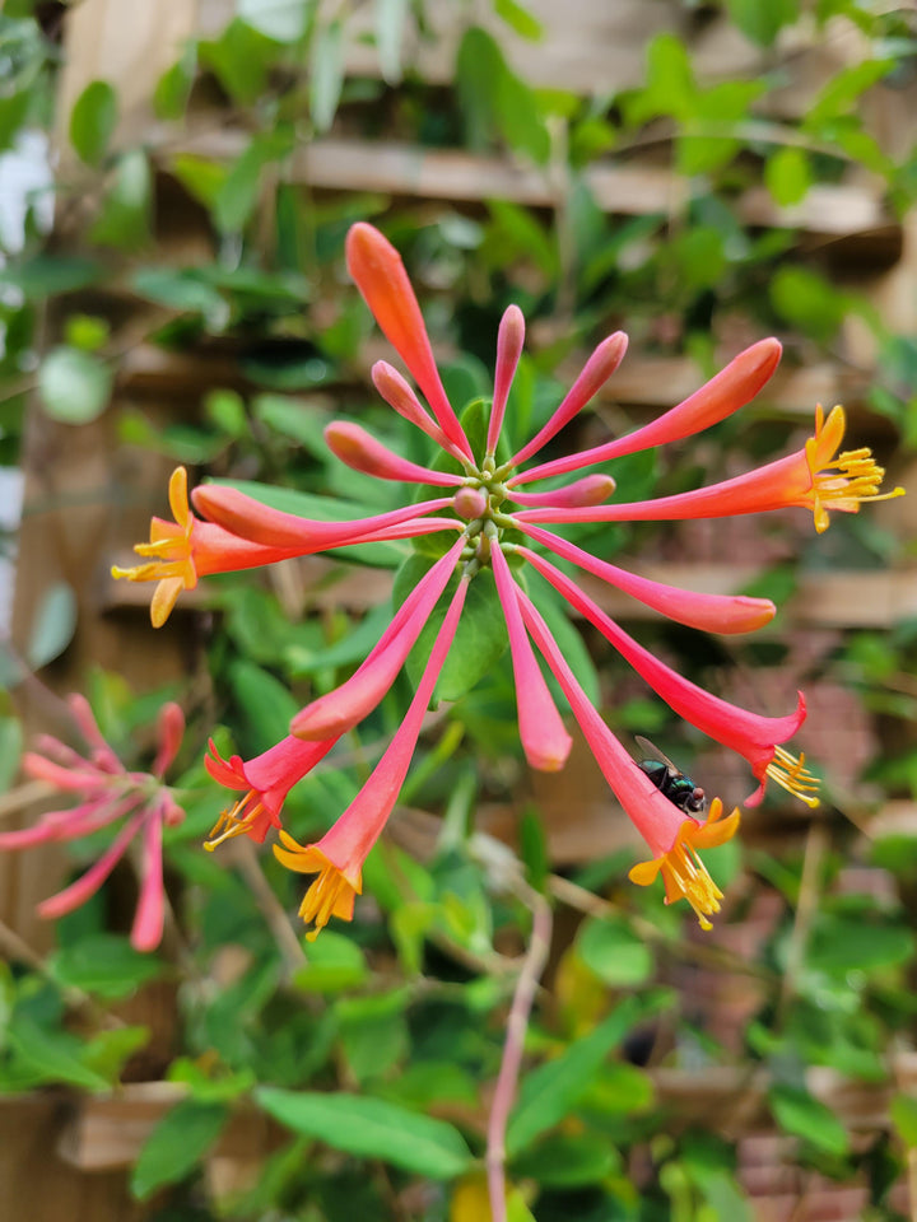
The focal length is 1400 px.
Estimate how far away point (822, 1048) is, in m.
0.307
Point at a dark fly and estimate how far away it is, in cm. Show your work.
Position in the image: (671, 779)
Opposite edges: (634, 736), (702, 814)
Size in pixels = √((702 - 634)² + (814 - 736)²) = 103 px
Physical size ≈ 1.3 cm
Depth = focal length × physical size / size in pixels = 1400 × 1.3 / 103 = 17.7 cm
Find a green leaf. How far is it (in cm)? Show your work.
Position in the image: (372, 1130)
Opposite edges: (255, 1095), (469, 1158)
Size in pixels = √((469 - 255)² + (1158 - 1095)²) = 223 px
Physical size ≈ 3.6 cm
Depth = focal length × physical size / size in pixels = 1400 × 3.6 / 223 = 22.6 cm
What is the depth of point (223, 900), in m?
0.293
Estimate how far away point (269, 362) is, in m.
0.323
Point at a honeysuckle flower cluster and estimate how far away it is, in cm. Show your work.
Position in the image: (490, 542)
Opposite edges: (153, 619), (898, 491)
Size in pixels = √((898 - 153)² + (619 - 491)²) = 756 px
Physical size ≈ 8.4 cm
Depth = focal length × physical size / size in pixels = 1400 × 8.4 / 756 = 15.6 cm
